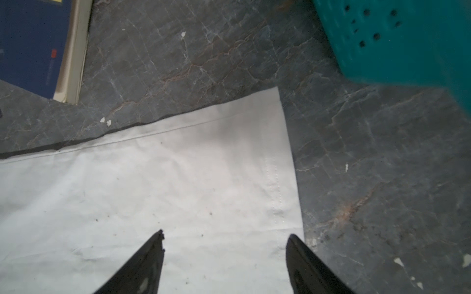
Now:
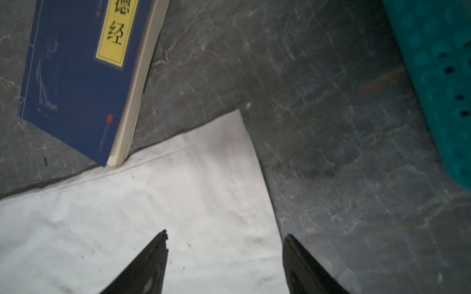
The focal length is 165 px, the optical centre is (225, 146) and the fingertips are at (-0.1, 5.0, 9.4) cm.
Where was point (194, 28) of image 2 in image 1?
out of view
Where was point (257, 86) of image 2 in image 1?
[189, 16]
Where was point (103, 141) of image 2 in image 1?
[49, 76]
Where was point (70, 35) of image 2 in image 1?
out of view
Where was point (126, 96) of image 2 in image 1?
[67, 29]
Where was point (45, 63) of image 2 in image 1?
out of view
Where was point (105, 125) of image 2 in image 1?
[50, 60]
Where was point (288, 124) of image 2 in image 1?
[218, 48]
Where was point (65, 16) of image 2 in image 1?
out of view
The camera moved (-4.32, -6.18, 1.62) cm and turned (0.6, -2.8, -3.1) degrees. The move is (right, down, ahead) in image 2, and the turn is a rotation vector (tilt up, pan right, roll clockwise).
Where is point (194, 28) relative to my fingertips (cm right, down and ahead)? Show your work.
Same point in image 1: out of view, so can't triangulate
Depth by eye ≈ 13.6 cm
Right of the camera ≈ -2.5 cm
Down from the camera ≈ -9.2 cm
Offset = (right, down, depth) − fingertips = (-2.5, -9.2, 13.6) − (-0.1, 5.0, 9.4) = (-2.4, -14.2, 4.2) cm
Is that point where the fingertips would close? no
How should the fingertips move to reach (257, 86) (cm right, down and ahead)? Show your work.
Same point in image 1: (189, 16)
Lens distortion: small
With the camera's turn undone = (189, 16) rotated by (-0.6, 2.8, 3.1) degrees = (205, 18)
Disparity in y = 18 − 86 = -68 px
Pixels from centre = 18 − 146 = -128 px
Depth = (focal length × move down − pixels from centre × move ahead) ÷ disparity = (165 × (-6.18) − (-128) × 1.62) ÷ (-68) = (-1019.7 − (-207.36)) ÷ (-68) = -812.34 ÷ (-68) = 11.9 cm
Right of the camera ≈ 2.3 cm
Down from the camera ≈ -4.1 cm
Offset = (right, down, depth) − fingertips = (2.3, -4.1, 11.9) − (-0.1, 5.0, 9.4) = (2.4, -9.1, 2.5) cm
Is that point where the fingertips would close? no
